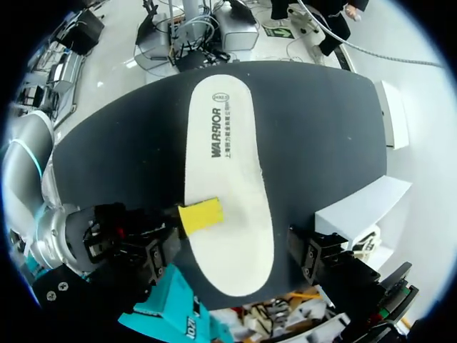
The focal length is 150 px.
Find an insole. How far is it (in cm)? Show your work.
Location: (233, 250)
Opposite edges: (185, 191), (262, 180)
Span in pixels = √((262 - 185)² + (191 - 180)²) = 78 px
True span ≈ 7.2 cm
Distance from the camera = focal length × true span / span in pixels = 150 × 7.2 / 78 = 13.8 cm
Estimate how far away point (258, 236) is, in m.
0.138
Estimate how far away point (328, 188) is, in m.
0.324
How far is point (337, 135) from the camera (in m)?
0.304
